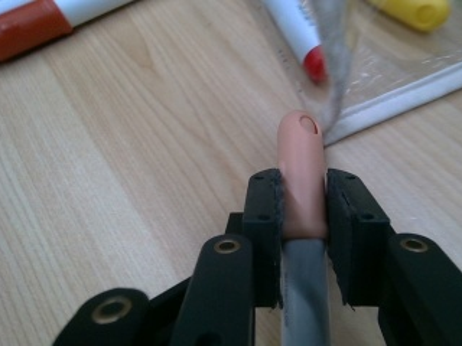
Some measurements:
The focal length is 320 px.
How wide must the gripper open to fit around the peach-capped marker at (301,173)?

About 0.5 inches.

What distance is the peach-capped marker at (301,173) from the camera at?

About 3.8 inches.

